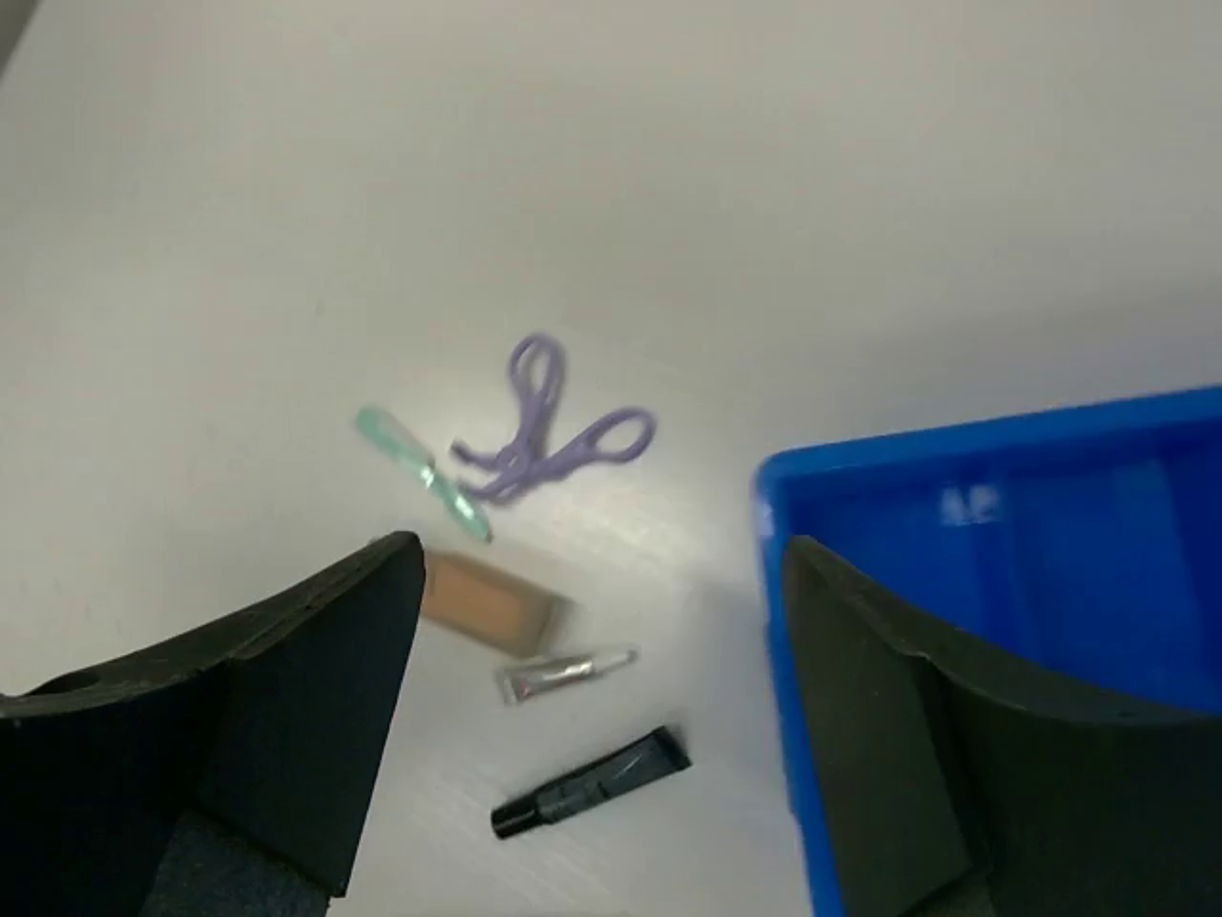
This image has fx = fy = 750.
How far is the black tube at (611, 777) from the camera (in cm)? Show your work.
Actual size ≈ 10.0 cm
Edges: (494, 834), (680, 744)
Apparent size = √((680 − 494)² + (834 − 744)²) = 207 px
Depth = focal length × actual size ÷ apparent size = 750 × 10.0 ÷ 207 = 36.2 cm
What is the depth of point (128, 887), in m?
0.07
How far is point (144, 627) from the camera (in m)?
0.43
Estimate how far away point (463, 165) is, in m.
0.43
